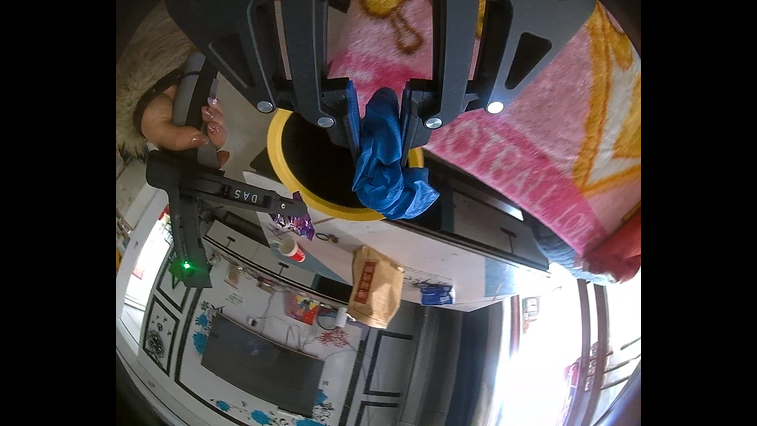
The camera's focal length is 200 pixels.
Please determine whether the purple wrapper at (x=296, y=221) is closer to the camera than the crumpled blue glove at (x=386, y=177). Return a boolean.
False

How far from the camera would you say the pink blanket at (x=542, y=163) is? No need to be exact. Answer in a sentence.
The camera is 17 cm from the pink blanket at (x=542, y=163).

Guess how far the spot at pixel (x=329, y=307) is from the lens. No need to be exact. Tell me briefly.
Looks like 182 cm.

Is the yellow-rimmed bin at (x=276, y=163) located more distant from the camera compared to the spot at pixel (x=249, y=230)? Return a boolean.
False

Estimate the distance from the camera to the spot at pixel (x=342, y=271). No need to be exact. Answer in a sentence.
It's 92 cm away.

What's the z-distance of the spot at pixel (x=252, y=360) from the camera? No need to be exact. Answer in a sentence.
I'd estimate 126 cm.

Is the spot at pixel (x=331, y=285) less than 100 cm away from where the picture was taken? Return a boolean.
False

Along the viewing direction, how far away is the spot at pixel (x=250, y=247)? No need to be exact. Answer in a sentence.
It's roughly 163 cm from the lens.

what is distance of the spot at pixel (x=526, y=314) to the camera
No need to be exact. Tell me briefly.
Approximately 187 cm.

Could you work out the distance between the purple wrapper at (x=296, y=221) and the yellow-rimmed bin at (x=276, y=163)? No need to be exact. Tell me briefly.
About 18 cm apart.

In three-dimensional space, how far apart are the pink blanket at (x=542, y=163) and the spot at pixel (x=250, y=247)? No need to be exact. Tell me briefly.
About 208 cm apart.

